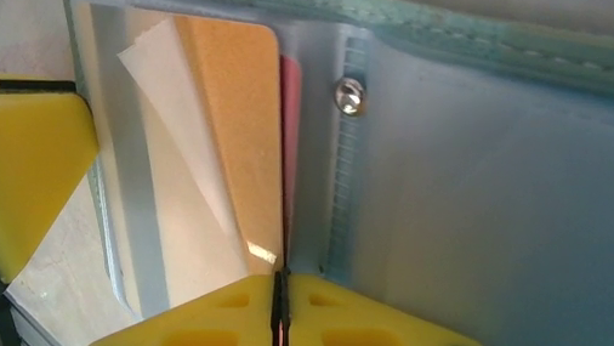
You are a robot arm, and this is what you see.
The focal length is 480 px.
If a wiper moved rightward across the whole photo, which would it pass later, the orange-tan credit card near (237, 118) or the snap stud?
The snap stud
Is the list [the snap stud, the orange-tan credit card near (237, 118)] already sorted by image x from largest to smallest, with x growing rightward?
Yes
